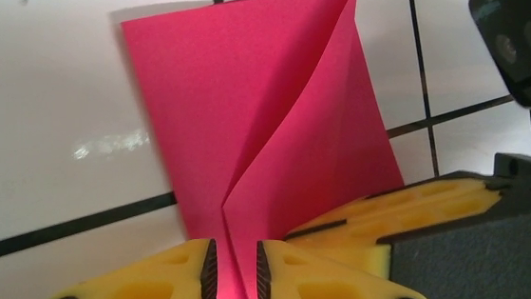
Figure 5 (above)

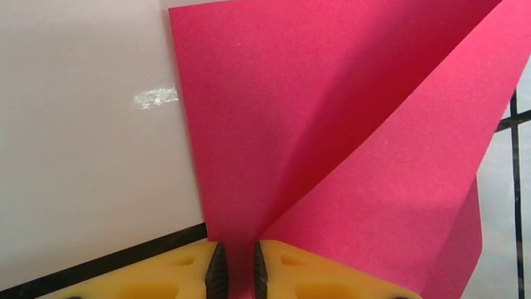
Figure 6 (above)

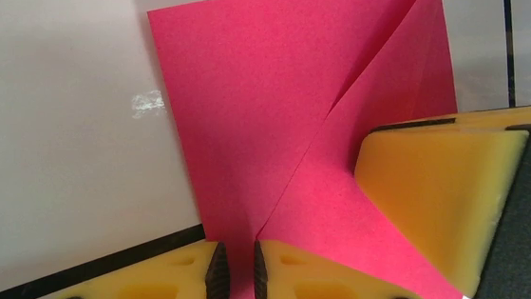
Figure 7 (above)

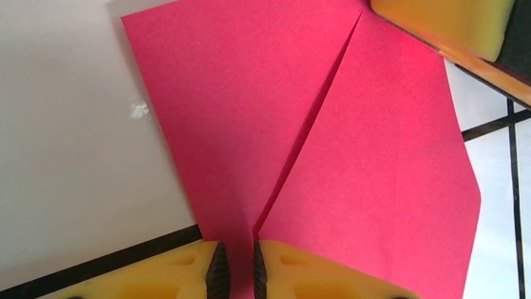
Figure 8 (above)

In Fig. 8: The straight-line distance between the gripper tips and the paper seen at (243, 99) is 4 centimetres.
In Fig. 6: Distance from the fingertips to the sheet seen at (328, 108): 4 centimetres.
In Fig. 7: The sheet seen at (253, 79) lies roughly 4 centimetres from the fingertips.
